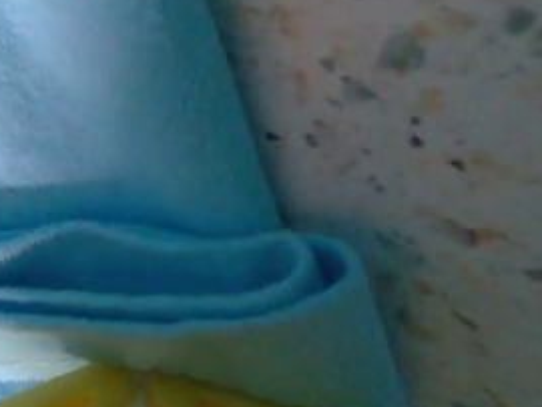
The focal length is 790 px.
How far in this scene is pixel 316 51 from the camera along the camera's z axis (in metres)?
0.07

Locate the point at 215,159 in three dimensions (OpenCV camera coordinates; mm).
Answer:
(-6, -4, 80)

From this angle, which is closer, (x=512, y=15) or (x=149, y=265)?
(x=512, y=15)

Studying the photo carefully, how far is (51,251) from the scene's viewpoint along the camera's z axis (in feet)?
0.30

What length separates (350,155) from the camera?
0.07 metres

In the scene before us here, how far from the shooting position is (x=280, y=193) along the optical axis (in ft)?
0.26

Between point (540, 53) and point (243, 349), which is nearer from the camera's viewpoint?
point (540, 53)

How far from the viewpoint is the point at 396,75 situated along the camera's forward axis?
0.213 feet

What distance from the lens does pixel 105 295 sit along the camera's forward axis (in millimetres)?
88

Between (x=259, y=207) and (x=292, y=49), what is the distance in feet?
0.06

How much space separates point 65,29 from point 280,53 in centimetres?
2.4

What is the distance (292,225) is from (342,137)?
13 millimetres

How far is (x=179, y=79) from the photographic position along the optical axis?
7.6 cm

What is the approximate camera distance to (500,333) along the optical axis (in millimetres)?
72

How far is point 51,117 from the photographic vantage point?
0.278 ft

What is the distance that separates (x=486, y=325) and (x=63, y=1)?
0.164ft

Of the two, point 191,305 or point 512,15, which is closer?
point 512,15

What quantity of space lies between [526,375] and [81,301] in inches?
1.80

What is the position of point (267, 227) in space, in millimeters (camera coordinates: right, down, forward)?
(-1, 2, 83)

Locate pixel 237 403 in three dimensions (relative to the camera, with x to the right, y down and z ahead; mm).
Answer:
(-4, 20, 81)

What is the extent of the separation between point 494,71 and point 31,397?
5.3 cm
